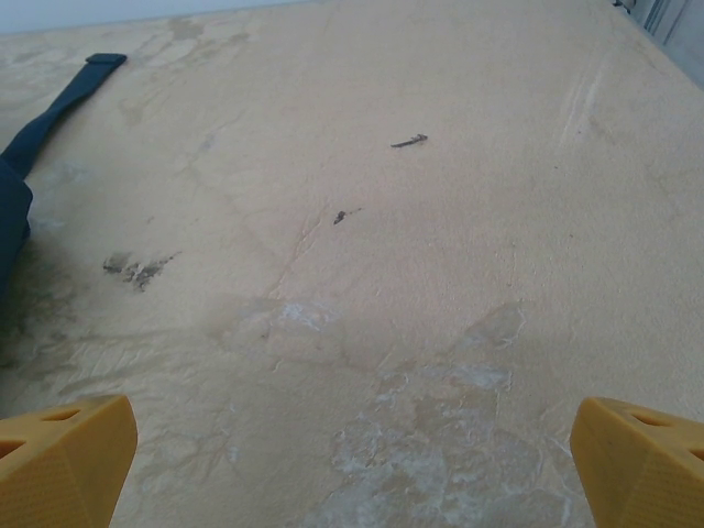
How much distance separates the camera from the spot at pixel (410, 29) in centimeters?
31.4 centimetres

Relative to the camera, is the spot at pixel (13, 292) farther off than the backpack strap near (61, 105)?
Nope

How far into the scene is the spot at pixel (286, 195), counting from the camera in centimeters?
21.7 centimetres

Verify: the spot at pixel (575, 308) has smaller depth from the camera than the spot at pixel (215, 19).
Yep

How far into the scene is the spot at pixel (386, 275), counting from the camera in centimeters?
18.3 centimetres

